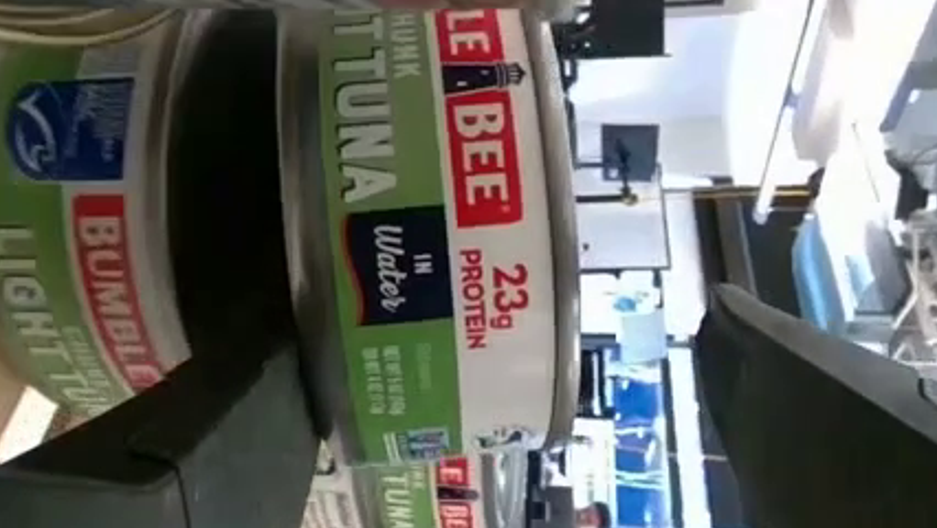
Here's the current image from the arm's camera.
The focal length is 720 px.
Relative to the gripper's fingertips, the green-labelled tuna tin at [436, 240] is positioned 0.4 inches to the left, 0.8 inches up and 0.6 inches back.
